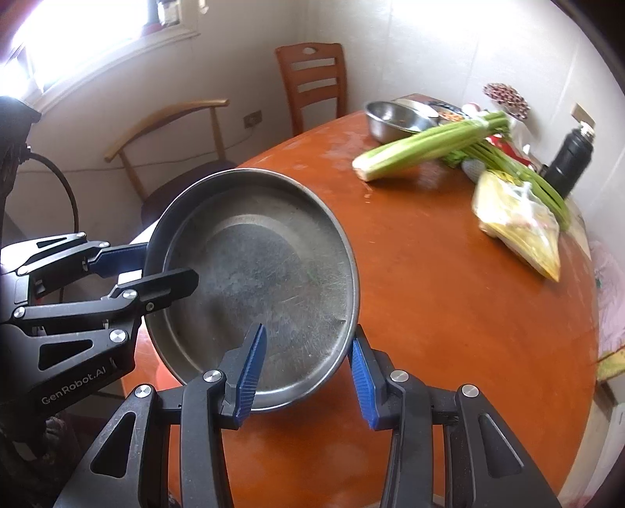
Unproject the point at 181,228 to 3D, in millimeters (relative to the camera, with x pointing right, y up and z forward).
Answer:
(-82, 25, 140)

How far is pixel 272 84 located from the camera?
971mm

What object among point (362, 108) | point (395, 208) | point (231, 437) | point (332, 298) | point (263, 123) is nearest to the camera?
point (332, 298)

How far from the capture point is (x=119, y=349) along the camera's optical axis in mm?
65

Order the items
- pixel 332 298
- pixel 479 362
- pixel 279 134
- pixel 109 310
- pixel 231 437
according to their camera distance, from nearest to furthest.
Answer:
1. pixel 109 310
2. pixel 332 298
3. pixel 231 437
4. pixel 479 362
5. pixel 279 134

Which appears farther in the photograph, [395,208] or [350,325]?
[395,208]

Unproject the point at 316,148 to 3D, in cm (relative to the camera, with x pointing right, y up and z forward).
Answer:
(1.5, 22.2, 41.3)

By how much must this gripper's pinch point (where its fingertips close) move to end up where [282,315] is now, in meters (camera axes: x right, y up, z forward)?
(-0.016, 0.009, 0.004)

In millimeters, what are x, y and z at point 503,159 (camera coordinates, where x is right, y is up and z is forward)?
(401, 222, 337)

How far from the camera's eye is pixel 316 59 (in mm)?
797

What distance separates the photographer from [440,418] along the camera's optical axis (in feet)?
0.197

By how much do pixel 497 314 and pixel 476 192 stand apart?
0.223 meters

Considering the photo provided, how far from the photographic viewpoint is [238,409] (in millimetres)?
66

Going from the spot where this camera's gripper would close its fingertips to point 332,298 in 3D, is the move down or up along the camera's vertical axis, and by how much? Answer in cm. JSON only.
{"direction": "up", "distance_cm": 2.0}

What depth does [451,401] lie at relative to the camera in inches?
2.49

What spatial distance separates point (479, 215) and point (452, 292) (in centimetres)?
15.0

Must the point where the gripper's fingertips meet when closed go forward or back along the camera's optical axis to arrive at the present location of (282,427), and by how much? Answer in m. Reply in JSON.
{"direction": "forward", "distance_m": 0.056}

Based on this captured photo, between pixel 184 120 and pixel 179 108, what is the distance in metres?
0.081

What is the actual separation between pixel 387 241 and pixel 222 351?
0.798 ft

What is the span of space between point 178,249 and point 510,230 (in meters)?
0.417

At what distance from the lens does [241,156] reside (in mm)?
1145

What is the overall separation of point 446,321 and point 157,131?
102.0 cm

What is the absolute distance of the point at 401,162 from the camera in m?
0.326

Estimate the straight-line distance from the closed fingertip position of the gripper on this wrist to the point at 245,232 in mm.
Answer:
70

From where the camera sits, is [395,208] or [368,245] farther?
[395,208]

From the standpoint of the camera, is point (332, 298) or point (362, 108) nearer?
point (332, 298)

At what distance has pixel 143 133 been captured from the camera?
0.623 metres
